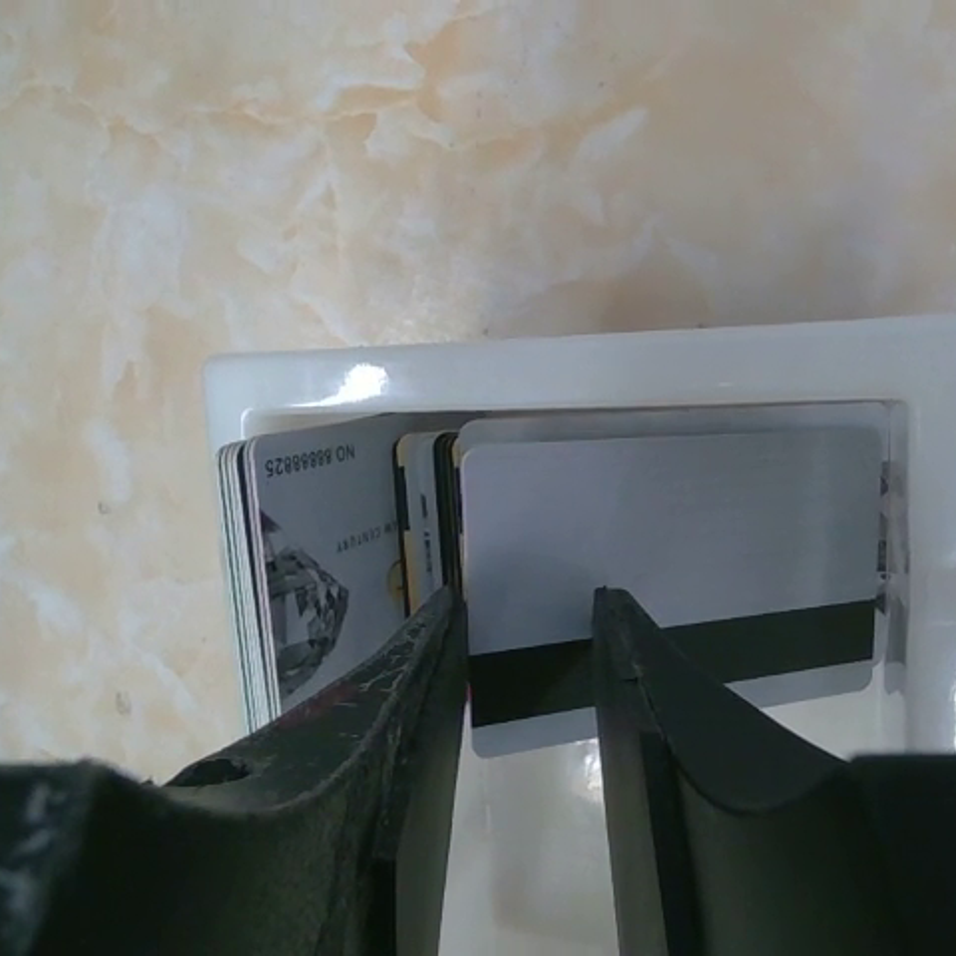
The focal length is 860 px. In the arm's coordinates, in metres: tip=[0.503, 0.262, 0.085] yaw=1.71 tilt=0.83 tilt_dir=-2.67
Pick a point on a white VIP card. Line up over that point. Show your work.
White VIP card: pixel (721, 522)
Where the gripper would land: (533, 601)
Gap right in the image: about 0.029 m
Gap up in the image: about 0.013 m
Image right, in the arm's axes = (cos(yaw), sin(yaw)) = (cos(1.71), sin(1.71)) = (-0.139, 0.990)
Image up, in the arm's axes = (-sin(yaw), cos(yaw)) = (-0.990, -0.139)
Move = gap right * image right + gap up * image up = 0.029 * (-0.139, 0.990) + 0.013 * (-0.990, -0.139) = (-0.017, 0.027) m
Target = tip + move = (0.503, 0.262) + (-0.017, 0.027) = (0.486, 0.289) m
Length of the move = sqrt((-0.017)^2 + 0.027^2) = 0.032 m
Already lined up (within 0.02 m)? 0.032 >= 0.02, so no
